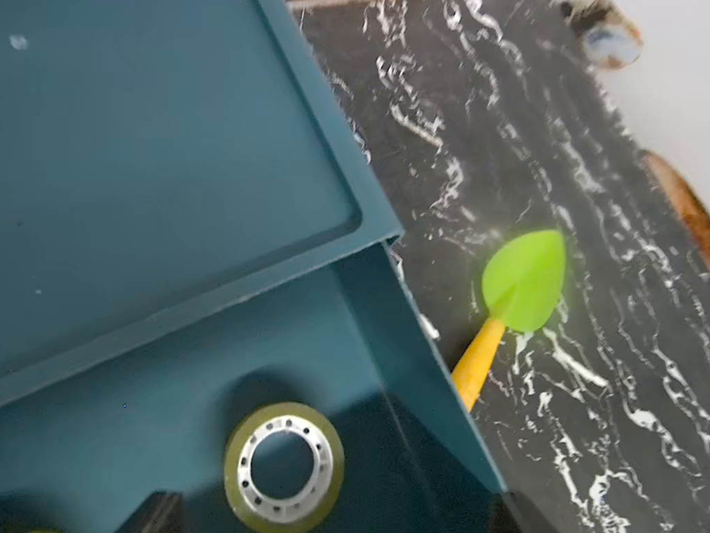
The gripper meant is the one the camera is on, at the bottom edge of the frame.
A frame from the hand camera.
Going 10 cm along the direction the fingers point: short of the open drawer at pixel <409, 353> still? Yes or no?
no
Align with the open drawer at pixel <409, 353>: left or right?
right
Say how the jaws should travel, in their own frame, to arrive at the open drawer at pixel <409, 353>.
2.6 cm to the right, 2.4 cm down, 8.1 cm forward
